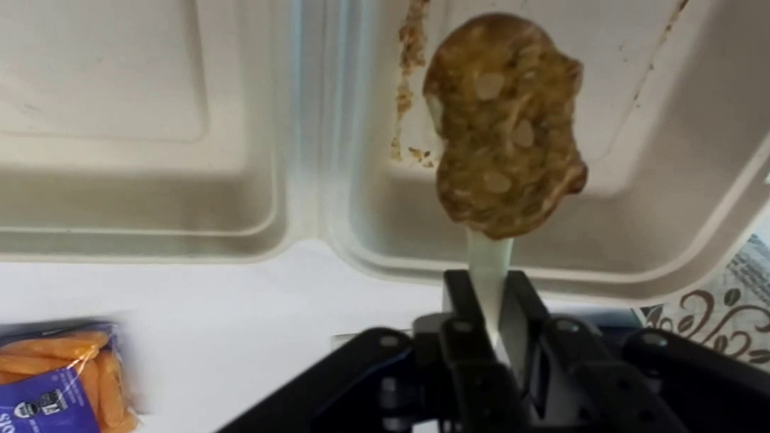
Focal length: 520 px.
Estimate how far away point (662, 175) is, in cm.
21.6
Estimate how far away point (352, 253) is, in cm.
20.2
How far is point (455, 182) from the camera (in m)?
0.140
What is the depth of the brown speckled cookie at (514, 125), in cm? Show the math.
Real size ≈ 3.4 cm
Edge pixels: (436, 129), (572, 123)
Size in the image = √((572 − 436)² + (129 − 123)²) = 136 px
Depth = focal length × real size / size in the image = 520 × 3.4 / 136 = 13.0 cm
